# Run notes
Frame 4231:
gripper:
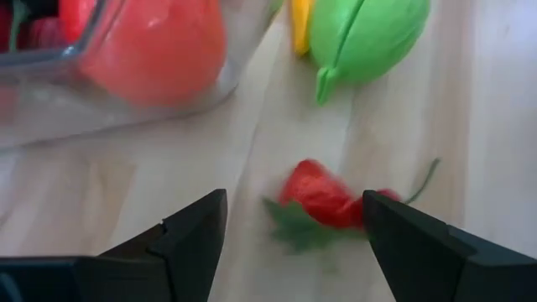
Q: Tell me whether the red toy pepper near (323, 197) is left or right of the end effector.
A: right
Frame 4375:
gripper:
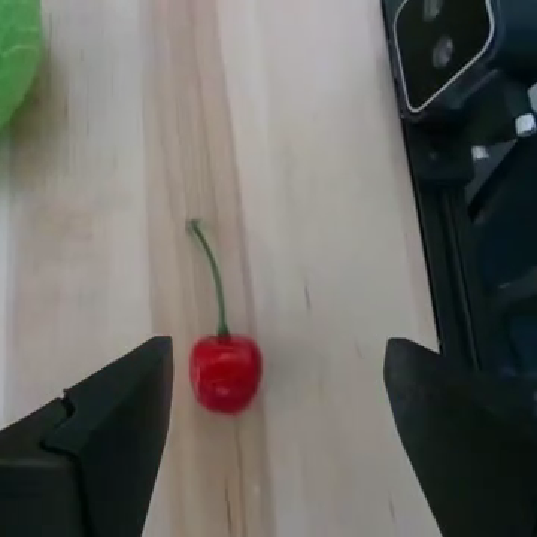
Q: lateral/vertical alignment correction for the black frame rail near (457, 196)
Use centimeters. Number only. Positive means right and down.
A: (7.0, -2.2)
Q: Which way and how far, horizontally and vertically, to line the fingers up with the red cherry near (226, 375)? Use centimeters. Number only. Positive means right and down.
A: (-1.3, 2.1)
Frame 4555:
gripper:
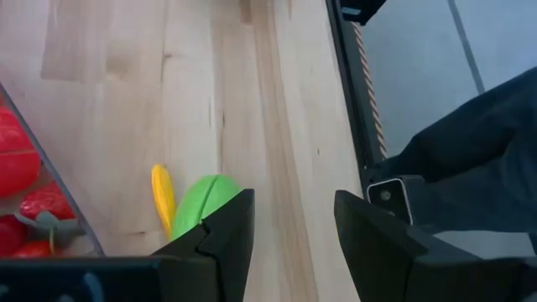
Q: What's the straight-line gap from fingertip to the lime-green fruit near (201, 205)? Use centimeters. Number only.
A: 9.0
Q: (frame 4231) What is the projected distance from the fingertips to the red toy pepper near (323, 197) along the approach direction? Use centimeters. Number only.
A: 0.8
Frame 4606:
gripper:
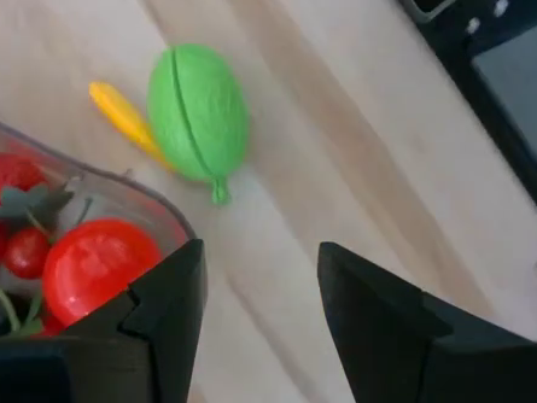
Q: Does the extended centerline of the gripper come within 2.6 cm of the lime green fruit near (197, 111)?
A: No.
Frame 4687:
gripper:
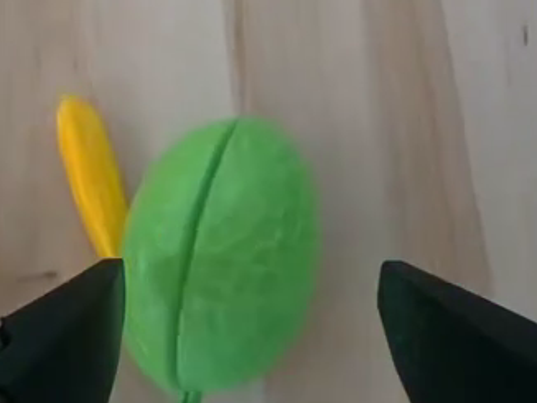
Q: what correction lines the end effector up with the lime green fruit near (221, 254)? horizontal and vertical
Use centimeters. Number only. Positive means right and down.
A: (-0.7, -0.2)
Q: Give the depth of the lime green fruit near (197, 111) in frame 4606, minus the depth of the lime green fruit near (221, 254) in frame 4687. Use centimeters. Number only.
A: 6.2
